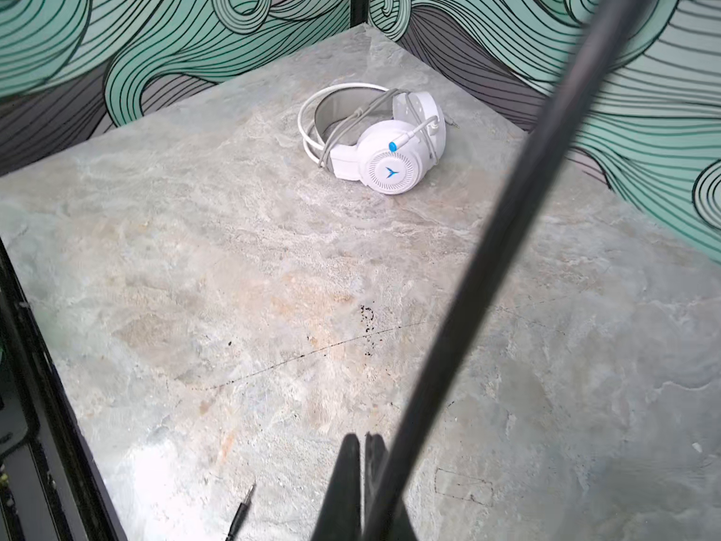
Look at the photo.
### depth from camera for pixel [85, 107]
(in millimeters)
Roughly 508 mm.

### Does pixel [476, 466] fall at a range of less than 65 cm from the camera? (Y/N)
Y.

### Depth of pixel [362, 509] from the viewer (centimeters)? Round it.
Somewhere near 7 cm.

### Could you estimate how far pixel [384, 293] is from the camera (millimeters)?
Around 396 mm.

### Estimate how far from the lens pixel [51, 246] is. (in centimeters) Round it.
Somewhere near 40 cm.

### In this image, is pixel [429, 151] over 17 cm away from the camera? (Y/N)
Y.

